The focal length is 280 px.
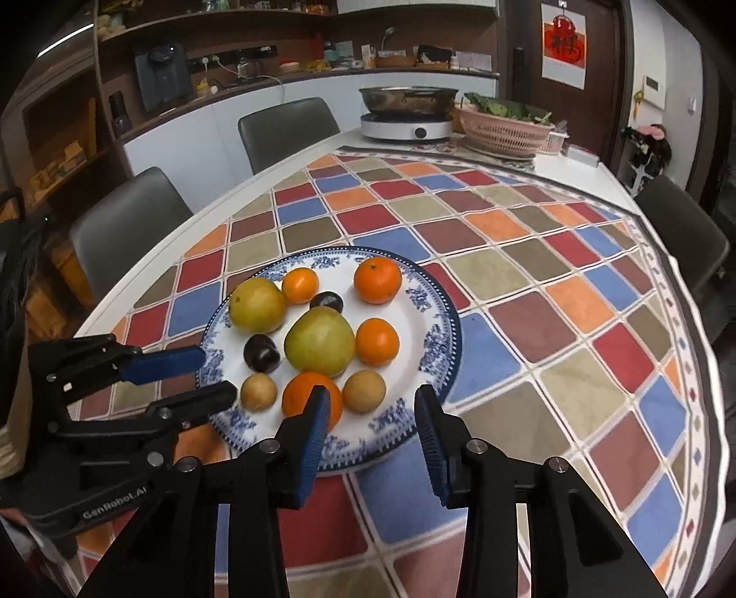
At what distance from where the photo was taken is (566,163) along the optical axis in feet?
1.865

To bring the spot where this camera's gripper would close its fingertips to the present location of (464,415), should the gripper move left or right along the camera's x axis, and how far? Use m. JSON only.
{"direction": "right", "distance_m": 0.062}

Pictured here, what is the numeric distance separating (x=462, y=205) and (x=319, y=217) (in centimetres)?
20.2

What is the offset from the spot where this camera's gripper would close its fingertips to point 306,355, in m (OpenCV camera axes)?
(-0.042, -0.013, 0.045)

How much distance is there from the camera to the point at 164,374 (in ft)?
0.450

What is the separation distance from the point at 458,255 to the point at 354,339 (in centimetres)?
16.5

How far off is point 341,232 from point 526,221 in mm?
255

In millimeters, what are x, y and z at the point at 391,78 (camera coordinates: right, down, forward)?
(123, -1515, 1329)

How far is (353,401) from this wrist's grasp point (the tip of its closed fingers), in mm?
46

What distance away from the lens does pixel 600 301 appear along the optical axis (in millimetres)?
234

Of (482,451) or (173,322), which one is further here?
(173,322)

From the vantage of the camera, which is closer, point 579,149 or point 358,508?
point 358,508

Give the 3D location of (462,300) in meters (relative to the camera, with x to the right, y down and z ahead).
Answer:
(0.082, -0.015, 0.248)

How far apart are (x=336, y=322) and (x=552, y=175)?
1.991 feet

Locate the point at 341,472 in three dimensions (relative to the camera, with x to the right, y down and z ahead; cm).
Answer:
(-1.8, 9.0, 14.7)

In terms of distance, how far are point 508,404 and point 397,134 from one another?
637 millimetres

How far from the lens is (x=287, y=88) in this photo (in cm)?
97.4

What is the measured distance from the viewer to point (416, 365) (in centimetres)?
19.9

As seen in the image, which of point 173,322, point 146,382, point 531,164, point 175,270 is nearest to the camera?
point 146,382

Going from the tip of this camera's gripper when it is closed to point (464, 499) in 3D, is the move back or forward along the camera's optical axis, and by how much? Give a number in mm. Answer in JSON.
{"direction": "back", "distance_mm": 64}

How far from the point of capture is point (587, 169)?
0.553 meters

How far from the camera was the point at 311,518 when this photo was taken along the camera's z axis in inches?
5.46

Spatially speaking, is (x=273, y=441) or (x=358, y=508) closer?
(x=273, y=441)

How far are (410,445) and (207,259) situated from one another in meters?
0.336

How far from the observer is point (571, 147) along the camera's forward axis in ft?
1.958

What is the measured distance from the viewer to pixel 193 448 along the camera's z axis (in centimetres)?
16.8

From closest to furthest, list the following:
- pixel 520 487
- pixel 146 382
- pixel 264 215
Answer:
1. pixel 520 487
2. pixel 146 382
3. pixel 264 215
